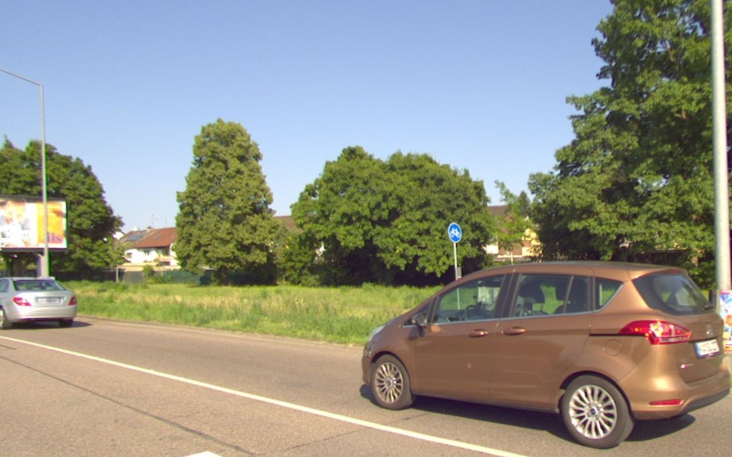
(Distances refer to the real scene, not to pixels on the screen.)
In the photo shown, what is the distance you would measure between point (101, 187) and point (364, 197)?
131 feet

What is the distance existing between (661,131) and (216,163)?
38.3 m

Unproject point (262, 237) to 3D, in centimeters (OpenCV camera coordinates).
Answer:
(-908, 85, 5739)

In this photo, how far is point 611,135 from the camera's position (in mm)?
38275

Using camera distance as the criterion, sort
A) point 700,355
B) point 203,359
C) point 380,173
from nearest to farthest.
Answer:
point 700,355, point 203,359, point 380,173

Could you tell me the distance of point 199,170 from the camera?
58944mm

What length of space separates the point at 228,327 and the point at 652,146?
90.7 ft

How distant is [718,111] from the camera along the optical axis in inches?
328

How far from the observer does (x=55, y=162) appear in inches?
2793

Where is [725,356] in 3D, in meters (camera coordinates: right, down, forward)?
(2.59, 0.89, 4.25)

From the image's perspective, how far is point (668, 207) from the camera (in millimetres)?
31969

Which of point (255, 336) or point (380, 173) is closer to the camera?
point (255, 336)

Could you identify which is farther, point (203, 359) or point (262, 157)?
point (262, 157)

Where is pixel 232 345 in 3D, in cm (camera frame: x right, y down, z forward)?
(-281, 242, 1362)

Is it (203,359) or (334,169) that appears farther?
(334,169)

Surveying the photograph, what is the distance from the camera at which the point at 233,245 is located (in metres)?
56.2

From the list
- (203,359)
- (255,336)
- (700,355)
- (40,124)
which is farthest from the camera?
(40,124)

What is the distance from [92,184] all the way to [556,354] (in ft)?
244

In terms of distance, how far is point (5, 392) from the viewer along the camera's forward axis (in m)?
8.45

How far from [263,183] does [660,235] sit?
39.9 metres

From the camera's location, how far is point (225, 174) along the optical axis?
57.7 metres

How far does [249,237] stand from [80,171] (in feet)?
83.8

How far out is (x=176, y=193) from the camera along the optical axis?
57.2 metres
